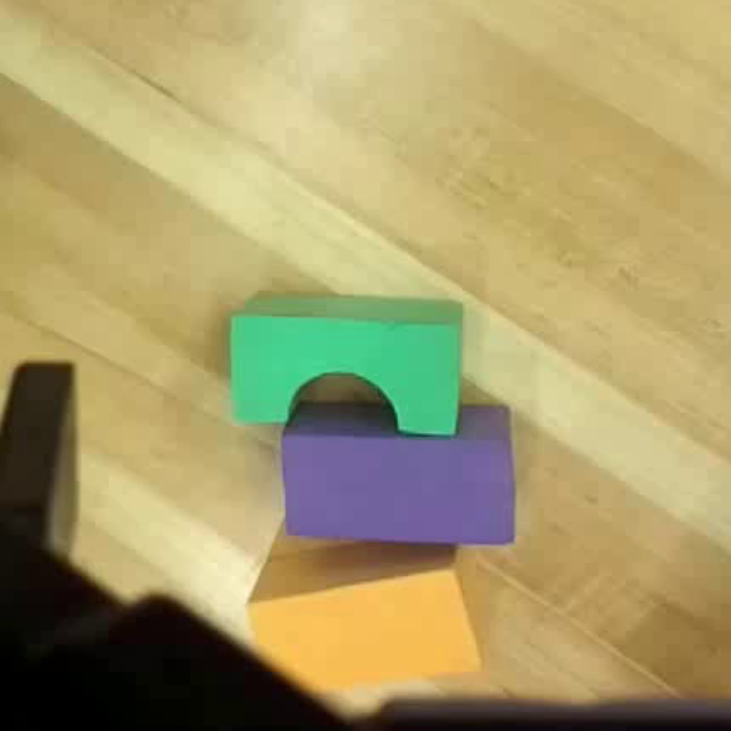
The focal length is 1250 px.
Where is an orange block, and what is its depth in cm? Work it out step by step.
Location: (361, 619)
Opposite edges: (252, 629), (461, 599)
Apparent size = √((461 - 252)² + (629 - 599)²) = 211 px
Physical size ≈ 7.6 cm
Depth = focal length × physical size / apparent size = 1250 × 7.6 / 211 = 45.0 cm
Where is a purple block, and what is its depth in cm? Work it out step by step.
Location: (383, 483)
Opposite edges: (282, 471), (513, 476)
Apparent size = √((513 - 282)² + (476 - 471)²) = 231 px
Physical size ≈ 7.8 cm
Depth = focal length × physical size / apparent size = 1250 × 7.8 / 231 = 42.2 cm
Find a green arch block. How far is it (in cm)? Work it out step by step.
Location: (300, 334)
Opposite edges: (232, 359), (459, 368)
Apparent size = √((459 - 232)² + (368 - 359)²) = 227 px
Physical size ≈ 7.7 cm
Depth = focal length × physical size / apparent size = 1250 × 7.7 / 227 = 42.4 cm
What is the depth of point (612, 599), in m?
0.45
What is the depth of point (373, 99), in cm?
43.8
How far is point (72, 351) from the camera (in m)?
0.49
